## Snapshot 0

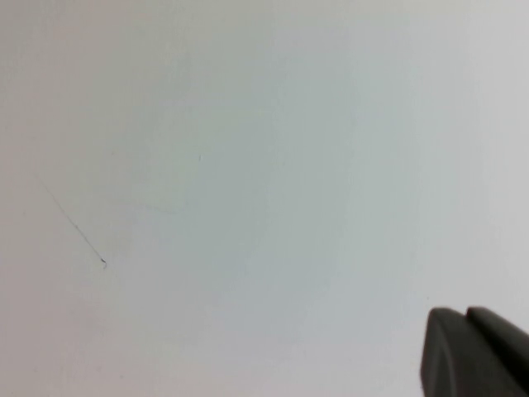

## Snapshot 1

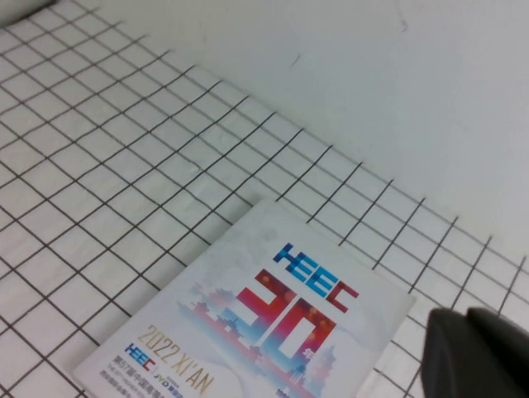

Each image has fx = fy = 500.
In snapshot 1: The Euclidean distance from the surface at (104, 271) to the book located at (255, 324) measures 17 centimeters.
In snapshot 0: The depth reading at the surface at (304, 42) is 56 centimeters.
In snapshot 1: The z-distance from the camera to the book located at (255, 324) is 51 centimeters.
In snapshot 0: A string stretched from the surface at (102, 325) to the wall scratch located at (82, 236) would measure 10 centimeters.
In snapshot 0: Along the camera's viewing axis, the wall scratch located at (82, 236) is 57 centimeters out.
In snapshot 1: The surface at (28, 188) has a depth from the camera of 57 centimeters.
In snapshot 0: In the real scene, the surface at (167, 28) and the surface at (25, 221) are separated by 27 centimeters, point to point.
